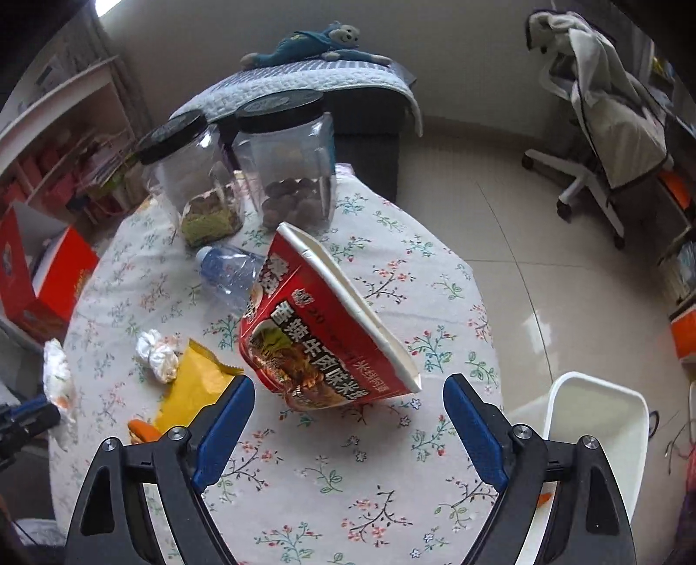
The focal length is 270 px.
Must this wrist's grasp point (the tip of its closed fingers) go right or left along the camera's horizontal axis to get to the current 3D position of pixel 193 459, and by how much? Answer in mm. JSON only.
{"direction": "left", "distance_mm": 48}

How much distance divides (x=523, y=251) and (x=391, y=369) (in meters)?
0.710

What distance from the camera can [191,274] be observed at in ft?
0.965

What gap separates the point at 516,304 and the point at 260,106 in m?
0.633

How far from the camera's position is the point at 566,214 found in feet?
2.302

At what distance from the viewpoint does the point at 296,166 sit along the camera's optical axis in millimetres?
240

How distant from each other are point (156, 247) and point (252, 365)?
311 mm

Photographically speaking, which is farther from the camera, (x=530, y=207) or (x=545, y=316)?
(x=530, y=207)

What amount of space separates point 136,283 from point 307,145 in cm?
30.0

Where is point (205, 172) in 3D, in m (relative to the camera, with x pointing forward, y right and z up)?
(0.242, -0.162, 0.149)

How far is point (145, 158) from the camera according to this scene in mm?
192

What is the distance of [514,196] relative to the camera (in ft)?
2.516

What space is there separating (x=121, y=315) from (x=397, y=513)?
0.398 metres

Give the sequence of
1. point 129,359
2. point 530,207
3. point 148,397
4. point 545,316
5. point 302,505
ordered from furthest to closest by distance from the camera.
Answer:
point 530,207, point 545,316, point 129,359, point 148,397, point 302,505

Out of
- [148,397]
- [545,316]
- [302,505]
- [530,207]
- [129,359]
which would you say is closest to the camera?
[302,505]

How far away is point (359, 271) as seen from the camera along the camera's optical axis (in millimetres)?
286

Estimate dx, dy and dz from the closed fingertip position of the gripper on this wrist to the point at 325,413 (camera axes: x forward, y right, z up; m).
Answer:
(0.084, -0.021, -0.054)

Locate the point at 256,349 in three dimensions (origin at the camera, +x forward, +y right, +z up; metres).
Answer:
(0.157, -0.057, -0.027)

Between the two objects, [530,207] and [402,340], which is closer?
[402,340]

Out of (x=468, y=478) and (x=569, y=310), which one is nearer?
(x=468, y=478)

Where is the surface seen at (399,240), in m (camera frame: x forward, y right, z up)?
(0.311, 0.060, 0.079)

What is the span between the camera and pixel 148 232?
34.1cm

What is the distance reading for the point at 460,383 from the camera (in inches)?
4.05

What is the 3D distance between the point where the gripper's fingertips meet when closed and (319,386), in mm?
35

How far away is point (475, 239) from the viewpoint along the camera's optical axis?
2.160 ft

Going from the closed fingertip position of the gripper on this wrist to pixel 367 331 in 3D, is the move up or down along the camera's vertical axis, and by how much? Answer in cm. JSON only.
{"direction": "up", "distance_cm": 2.3}

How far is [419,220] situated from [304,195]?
19.40 inches
